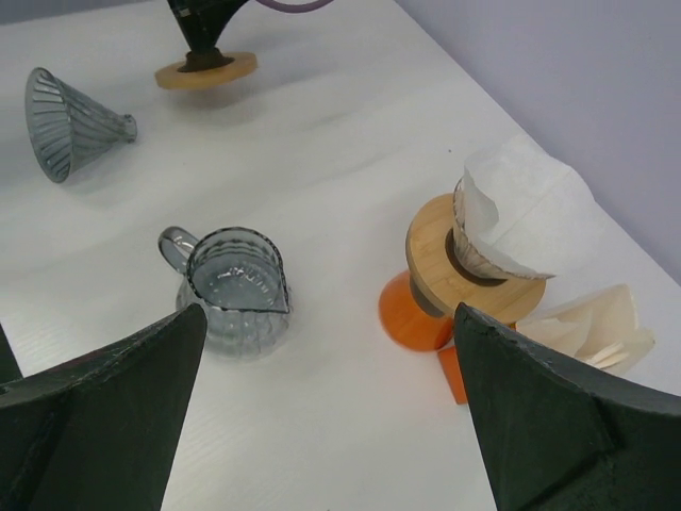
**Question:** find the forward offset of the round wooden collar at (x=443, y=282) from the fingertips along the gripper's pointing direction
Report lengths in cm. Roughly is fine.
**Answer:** 11 cm.

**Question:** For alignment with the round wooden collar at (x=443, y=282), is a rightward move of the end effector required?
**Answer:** Yep.

